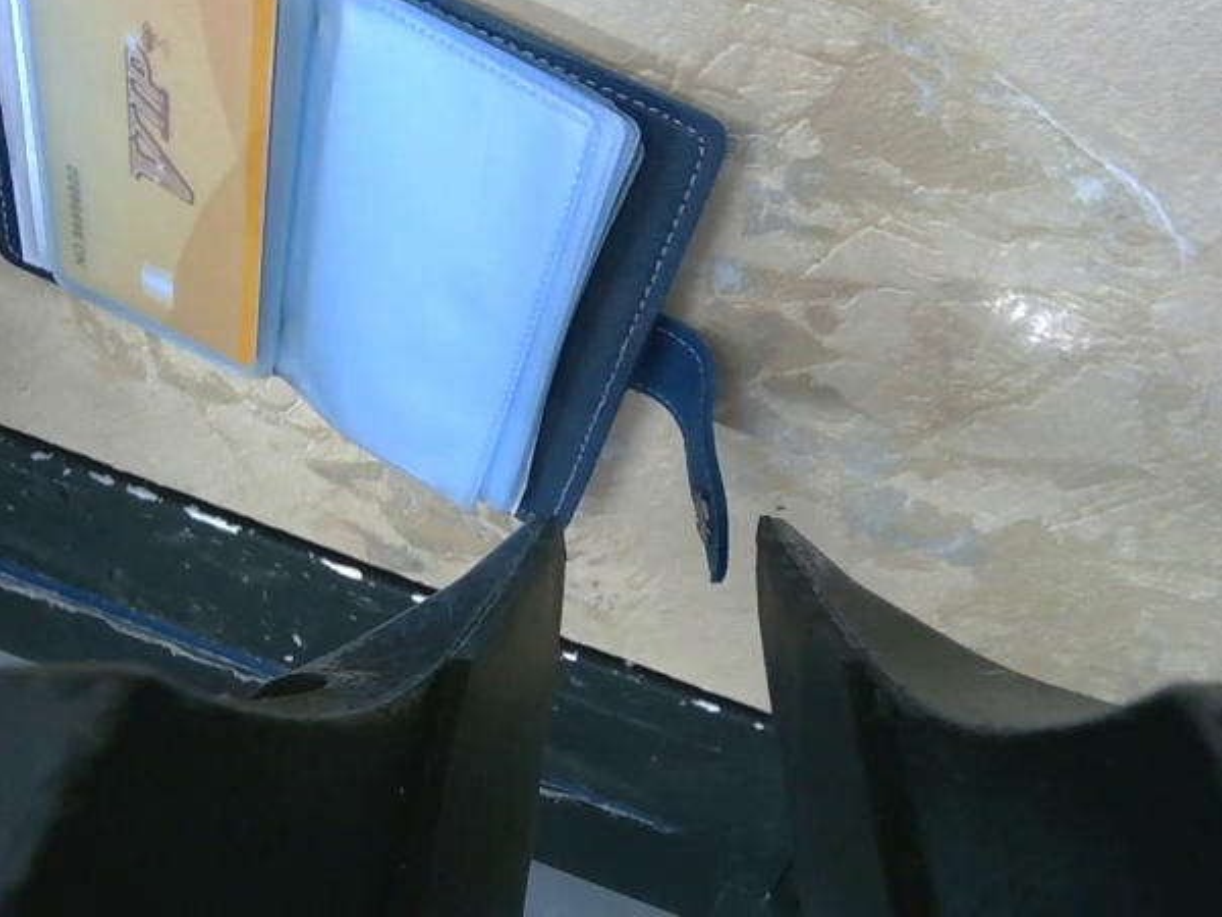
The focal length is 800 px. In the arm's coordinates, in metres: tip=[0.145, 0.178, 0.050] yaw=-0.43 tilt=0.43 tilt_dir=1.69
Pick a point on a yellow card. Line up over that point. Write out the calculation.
Yellow card: pixel (153, 35)
Going straight down, the gripper lands at: (692, 455)
Offset right in the picture ~ -0.105 m
Offset up in the picture ~ 0.082 m
Picture right, in the arm's axes = (cos(yaw), sin(yaw)) = (cos(-0.43), sin(-0.43)) = (0.909, -0.417)
Picture up, in the arm's axes = (-sin(yaw), cos(yaw)) = (0.417, 0.909)
Move = offset right * picture right + offset up * picture up = -0.105 * (0.909, -0.417) + 0.082 * (0.417, 0.909) = (-0.061, 0.118) m
Target = tip + move = (0.145, 0.178) + (-0.061, 0.118) = (0.084, 0.296) m
Length of the move = sqrt((-0.061)**2 + 0.118**2) = 0.133 m
Lined up already (within 0.02 m)? 0.133 >= 0.02, so no
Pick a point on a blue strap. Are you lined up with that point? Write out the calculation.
Blue strap: pixel (675, 375)
Going straight down, the gripper lands at: (692, 455)
Offset right in the picture ~ -0.006 m
Offset up in the picture ~ 0.015 m
Picture right, in the arm's axes = (cos(yaw), sin(yaw)) = (cos(-0.43), sin(-0.43)) = (0.909, -0.417)
Picture up, in the arm's axes = (-sin(yaw), cos(yaw)) = (0.417, 0.909)
Move = offset right * picture right + offset up * picture up = -0.006 * (0.909, -0.417) + 0.015 * (0.417, 0.909) = (0.001, 0.016) m
Target = tip + move = (0.145, 0.178) + (0.001, 0.016) = (0.146, 0.194) m
Length of the move = sqrt(0.001**2 + 0.016**2) = 0.016 m
Lined up (within 0.02 m)? 0.016 < 0.02, so yes
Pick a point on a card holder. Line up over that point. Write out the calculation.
Card holder: pixel (561, 341)
Going straight down, the gripper lands at: (692, 455)
Offset right in the picture ~ -0.026 m
Offset up in the picture ~ 0.026 m
Picture right, in the arm's axes = (cos(yaw), sin(yaw)) = (cos(-0.43), sin(-0.43)) = (0.909, -0.417)
Picture up, in the arm's axes = (-sin(yaw), cos(yaw)) = (0.417, 0.909)
Move = offset right * picture right + offset up * picture up = -0.026 * (0.909, -0.417) + 0.026 * (0.417, 0.909) = (-0.013, 0.034) m
Target = tip + move = (0.145, 0.178) + (-0.013, 0.034) = (0.132, 0.212) m
Length of the move = sqrt((-0.013)**2 + 0.034**2) = 0.036 m
Lined up already (within 0.02 m)? 0.036 >= 0.02, so no
